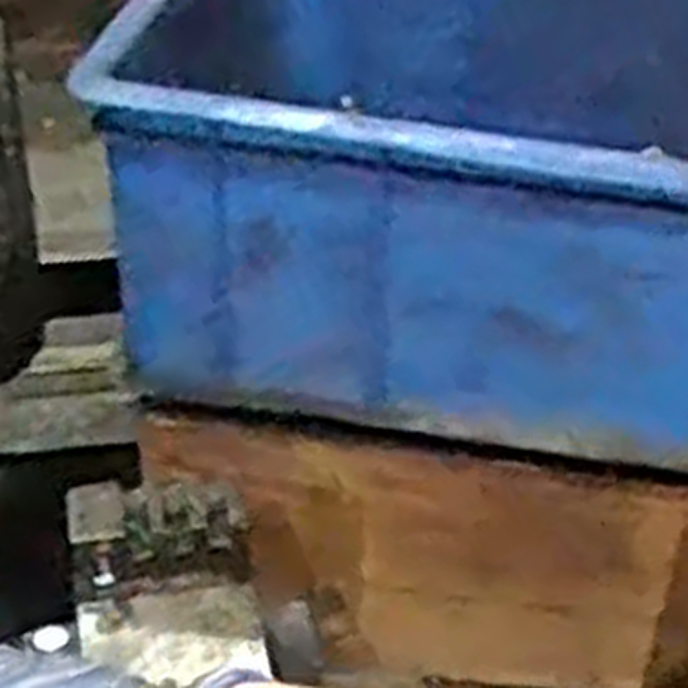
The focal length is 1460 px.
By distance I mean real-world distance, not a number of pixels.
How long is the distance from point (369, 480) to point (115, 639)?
15.1cm

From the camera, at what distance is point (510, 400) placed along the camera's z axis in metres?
0.617

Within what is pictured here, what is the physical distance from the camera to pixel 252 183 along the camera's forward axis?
1.911ft

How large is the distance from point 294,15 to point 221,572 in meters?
0.345

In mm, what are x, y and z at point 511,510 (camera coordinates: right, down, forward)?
(76, 76, 664)

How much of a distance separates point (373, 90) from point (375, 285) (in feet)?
0.932

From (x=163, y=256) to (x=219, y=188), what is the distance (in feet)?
0.131

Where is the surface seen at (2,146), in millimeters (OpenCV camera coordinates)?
(-148, -85, 679)

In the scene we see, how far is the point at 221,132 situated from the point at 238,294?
0.073 m

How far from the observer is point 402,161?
0.564 m

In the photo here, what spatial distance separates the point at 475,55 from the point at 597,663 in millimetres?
350

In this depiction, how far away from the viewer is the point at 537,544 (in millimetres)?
676

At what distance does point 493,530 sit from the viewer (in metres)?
0.674

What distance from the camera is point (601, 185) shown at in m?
0.541

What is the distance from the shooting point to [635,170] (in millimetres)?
540

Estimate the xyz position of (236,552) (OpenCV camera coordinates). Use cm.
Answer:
(-4.3, 8.4, 59.6)

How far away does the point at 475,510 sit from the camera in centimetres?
66.9

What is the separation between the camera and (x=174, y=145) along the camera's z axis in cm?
57.8
